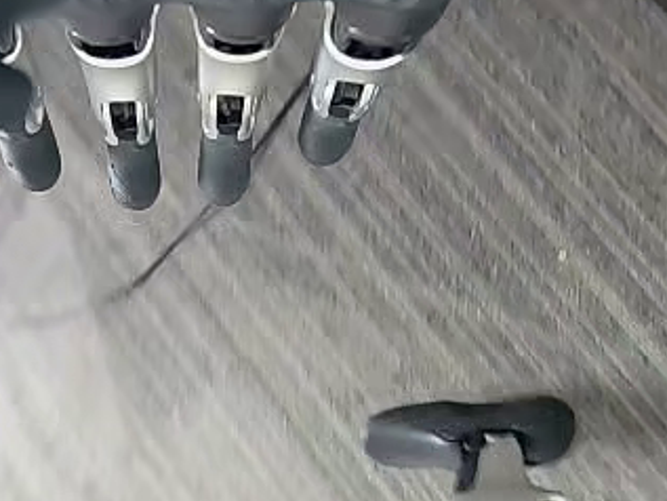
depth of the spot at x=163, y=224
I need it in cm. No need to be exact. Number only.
82

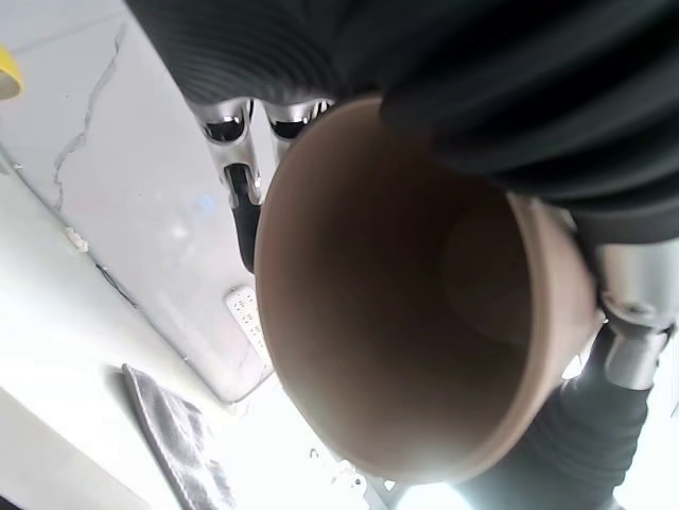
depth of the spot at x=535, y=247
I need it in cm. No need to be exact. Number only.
6

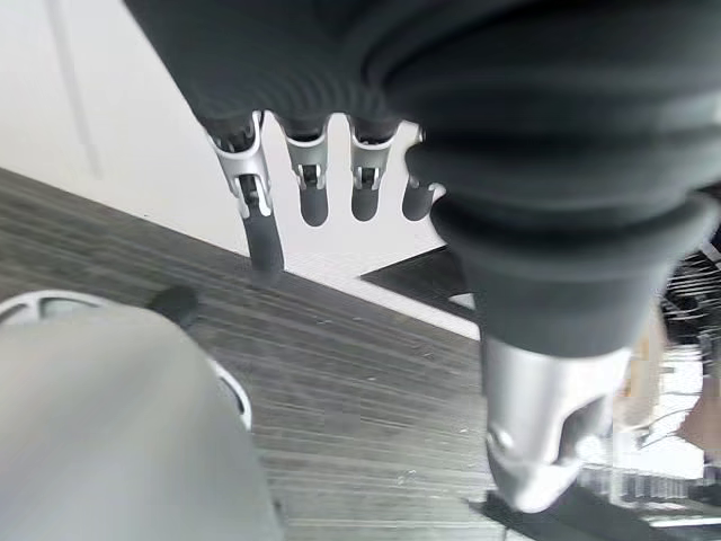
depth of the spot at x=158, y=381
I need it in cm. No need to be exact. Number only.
14

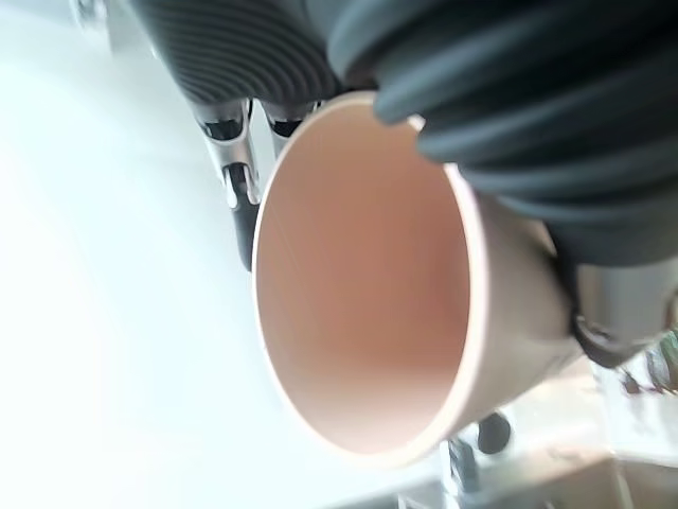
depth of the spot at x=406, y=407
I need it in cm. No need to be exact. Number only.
11

